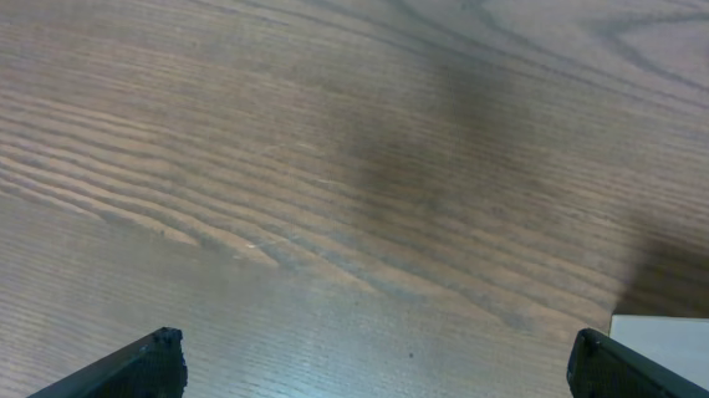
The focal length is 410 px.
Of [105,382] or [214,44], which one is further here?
[214,44]

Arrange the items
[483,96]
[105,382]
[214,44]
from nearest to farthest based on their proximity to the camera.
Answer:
[105,382] → [483,96] → [214,44]

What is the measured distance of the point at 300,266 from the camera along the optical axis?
0.288 meters

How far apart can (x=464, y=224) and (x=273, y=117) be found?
16.7 cm

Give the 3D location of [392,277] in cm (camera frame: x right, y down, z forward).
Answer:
(2.7, 5.6, 28.3)

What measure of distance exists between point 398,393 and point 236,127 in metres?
0.227

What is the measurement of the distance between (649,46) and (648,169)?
107mm

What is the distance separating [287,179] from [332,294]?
9.1 centimetres

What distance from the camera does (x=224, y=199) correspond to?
304mm

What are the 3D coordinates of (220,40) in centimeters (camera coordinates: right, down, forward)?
(-11.0, -13.1, 33.9)

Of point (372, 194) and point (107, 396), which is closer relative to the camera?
point (107, 396)

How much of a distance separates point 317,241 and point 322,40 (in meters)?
0.166

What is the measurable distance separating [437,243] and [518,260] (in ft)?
0.192

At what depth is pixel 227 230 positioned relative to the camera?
29.8cm

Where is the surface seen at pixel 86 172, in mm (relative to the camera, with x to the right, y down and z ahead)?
(-205, -20, 316)

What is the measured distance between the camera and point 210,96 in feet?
1.071

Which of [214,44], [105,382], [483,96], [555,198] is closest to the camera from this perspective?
[105,382]

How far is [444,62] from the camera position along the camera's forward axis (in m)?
0.324

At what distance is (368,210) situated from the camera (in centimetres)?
29.6

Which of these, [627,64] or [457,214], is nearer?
[457,214]

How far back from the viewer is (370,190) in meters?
0.300

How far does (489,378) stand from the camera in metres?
0.263

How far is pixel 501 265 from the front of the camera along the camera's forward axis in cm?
28.1
